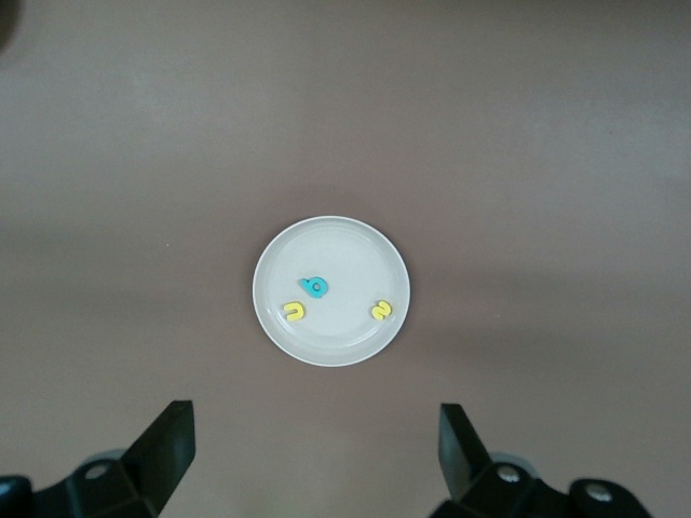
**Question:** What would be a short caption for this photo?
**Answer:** Small letter pieces seen from a robot gripper

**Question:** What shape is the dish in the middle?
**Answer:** The dish is round.

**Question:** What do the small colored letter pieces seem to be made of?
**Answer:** Plastic or foam

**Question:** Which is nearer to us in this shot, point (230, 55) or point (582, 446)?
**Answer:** Looks like point (230, 55).

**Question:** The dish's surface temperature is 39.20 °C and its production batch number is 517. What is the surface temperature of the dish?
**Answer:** 39.20 °C

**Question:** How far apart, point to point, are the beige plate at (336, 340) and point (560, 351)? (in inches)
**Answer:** That's roughly 12.0 inches.

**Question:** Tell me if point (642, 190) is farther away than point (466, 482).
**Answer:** Yes.

